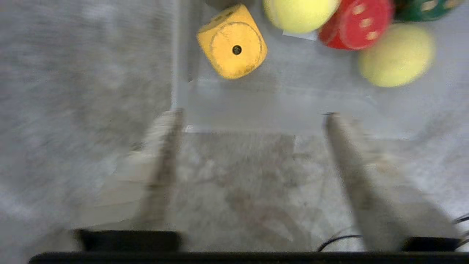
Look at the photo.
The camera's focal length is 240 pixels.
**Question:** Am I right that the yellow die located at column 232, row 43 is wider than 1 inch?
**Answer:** yes

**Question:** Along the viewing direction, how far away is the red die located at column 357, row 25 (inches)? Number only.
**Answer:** 8.5

